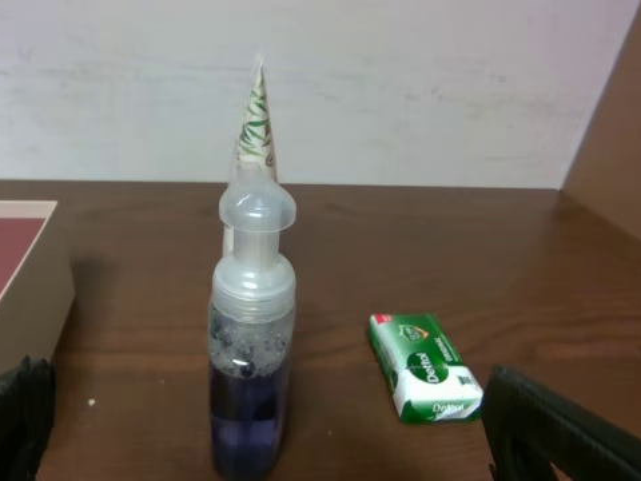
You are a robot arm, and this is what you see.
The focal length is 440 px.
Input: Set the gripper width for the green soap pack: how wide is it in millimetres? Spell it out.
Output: Fifty-five millimetres
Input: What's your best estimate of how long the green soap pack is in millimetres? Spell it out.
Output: Eighty-four millimetres
